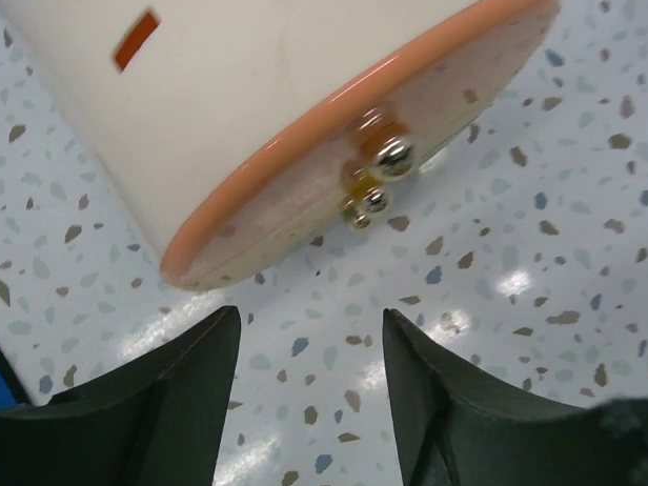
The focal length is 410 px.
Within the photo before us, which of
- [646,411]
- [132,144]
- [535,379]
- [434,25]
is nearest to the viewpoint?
[646,411]

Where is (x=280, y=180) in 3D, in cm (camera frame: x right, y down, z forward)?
(-1.4, -2.1, 13.7)

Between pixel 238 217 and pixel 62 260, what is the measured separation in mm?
304

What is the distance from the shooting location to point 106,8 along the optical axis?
135 millimetres

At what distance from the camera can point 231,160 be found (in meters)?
0.126

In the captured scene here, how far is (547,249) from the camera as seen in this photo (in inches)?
14.47

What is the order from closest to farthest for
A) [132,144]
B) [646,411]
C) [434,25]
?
[646,411]
[434,25]
[132,144]

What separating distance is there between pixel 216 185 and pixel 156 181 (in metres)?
0.027

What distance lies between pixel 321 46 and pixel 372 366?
0.966ft

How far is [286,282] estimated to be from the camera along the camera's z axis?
366mm

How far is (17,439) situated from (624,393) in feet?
1.472

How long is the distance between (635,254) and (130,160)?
1.378 feet

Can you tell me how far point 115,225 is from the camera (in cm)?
37.0

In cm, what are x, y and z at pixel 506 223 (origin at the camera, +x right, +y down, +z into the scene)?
(16.7, -1.8, 37.0)

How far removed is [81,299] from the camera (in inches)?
14.36

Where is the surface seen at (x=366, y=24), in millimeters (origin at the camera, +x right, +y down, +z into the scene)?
(13, -65, 121)

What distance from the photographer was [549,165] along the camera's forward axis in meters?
0.374

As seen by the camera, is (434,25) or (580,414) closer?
(580,414)

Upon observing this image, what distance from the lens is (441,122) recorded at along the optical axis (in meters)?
0.214

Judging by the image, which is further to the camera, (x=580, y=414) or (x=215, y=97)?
(x=215, y=97)

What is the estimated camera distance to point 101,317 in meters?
0.363

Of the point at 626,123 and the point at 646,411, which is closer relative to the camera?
the point at 646,411

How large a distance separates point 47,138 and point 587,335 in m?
0.522
